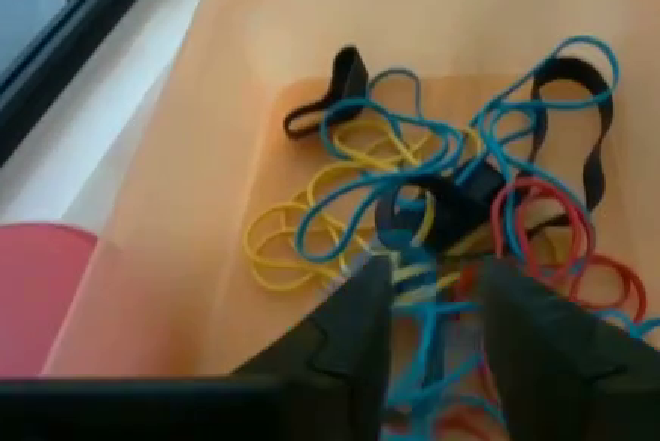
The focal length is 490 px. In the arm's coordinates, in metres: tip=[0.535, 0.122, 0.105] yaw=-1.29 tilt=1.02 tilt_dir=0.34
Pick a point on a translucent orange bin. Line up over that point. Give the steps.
Translucent orange bin: pixel (459, 12)
Where the gripper would land: (443, 379)
Gap right in the image ~ 0.020 m
Gap up in the image ~ 0.165 m
Image right, in the arm's axes = (cos(yaw), sin(yaw)) = (cos(-1.29), sin(-1.29)) = (0.277, -0.961)
Image up, in the arm's axes = (-sin(yaw), cos(yaw)) = (0.961, 0.277)
Move = gap right * image right + gap up * image up = 0.020 * (0.277, -0.961) + 0.165 * (0.961, 0.277) = (0.164, 0.026) m
New position = tip + move = (0.535, 0.122) + (0.164, 0.026) = (0.699, 0.148) m
Distance to move = sqrt(0.164**2 + 0.026**2) = 0.166 m
Lined up to begin with (within 0.02 m)? 0.166 >= 0.02, so no
